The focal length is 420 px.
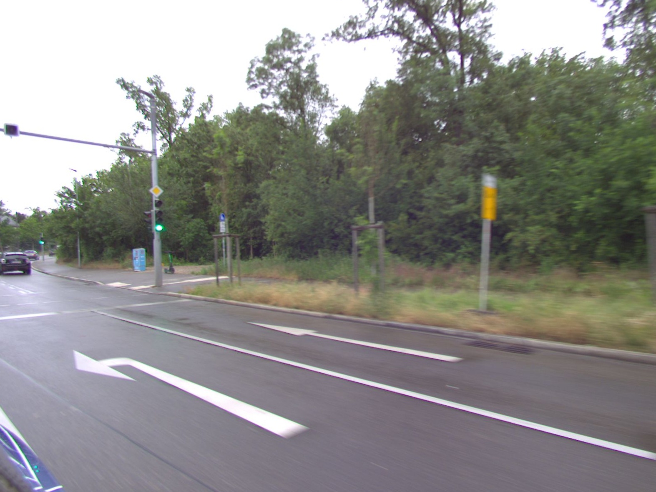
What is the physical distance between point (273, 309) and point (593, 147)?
13315 mm

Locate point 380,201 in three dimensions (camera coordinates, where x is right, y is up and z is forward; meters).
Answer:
(2.46, 2.02, 19.29)

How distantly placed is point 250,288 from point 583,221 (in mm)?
10550

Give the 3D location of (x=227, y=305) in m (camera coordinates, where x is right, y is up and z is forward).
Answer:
(-2.91, -1.68, 12.27)

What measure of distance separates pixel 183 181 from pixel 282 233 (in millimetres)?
25437

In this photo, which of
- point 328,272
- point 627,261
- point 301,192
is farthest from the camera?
point 301,192

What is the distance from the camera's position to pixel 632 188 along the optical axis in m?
11.6

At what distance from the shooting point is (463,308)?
835 cm

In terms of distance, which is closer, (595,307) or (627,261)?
(595,307)

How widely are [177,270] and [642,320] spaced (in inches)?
1010

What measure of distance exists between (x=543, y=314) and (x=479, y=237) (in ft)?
31.2

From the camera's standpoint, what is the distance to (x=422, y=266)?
15.0m

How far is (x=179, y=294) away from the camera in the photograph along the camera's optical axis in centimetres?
1470

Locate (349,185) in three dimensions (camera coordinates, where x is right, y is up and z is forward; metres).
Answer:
(1.05, 2.80, 19.90)

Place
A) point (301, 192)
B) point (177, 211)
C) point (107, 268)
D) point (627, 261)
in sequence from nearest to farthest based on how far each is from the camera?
point (627, 261) < point (301, 192) < point (107, 268) < point (177, 211)

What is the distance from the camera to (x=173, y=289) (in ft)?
56.6

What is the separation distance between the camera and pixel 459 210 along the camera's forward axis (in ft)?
48.6

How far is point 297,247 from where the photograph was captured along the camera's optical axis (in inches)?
863

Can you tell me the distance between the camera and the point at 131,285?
20307 mm

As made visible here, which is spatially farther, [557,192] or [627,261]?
[557,192]

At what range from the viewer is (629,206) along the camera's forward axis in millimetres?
11886

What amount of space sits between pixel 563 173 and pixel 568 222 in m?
1.69

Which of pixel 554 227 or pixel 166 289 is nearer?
pixel 554 227
